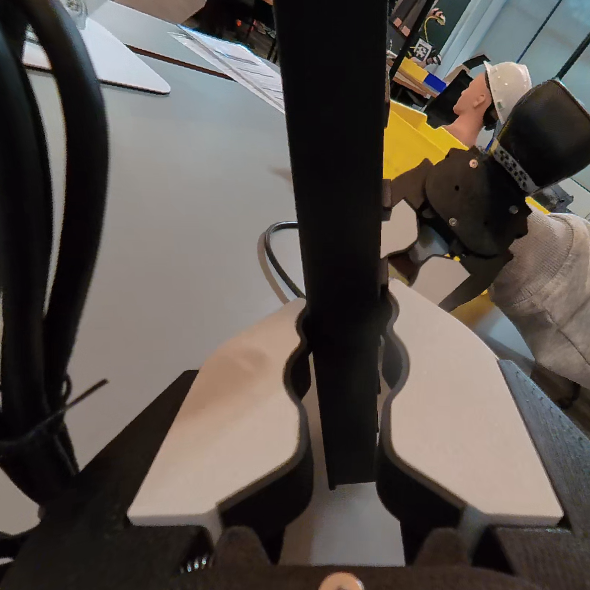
[INFO] camera depth of the point at column 500, row 345 (mm): 398
[INFO] depth to the point at column 132, row 393 (mm): 186
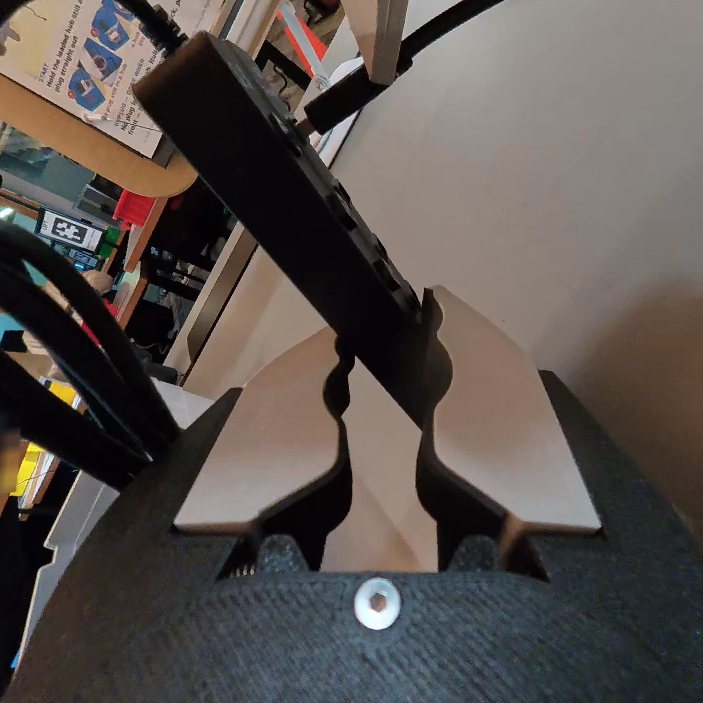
[INFO] camera depth of the point at column 455, row 439 (mm): 77
[INFO] depth to the point at column 295, row 526 (mm): 75
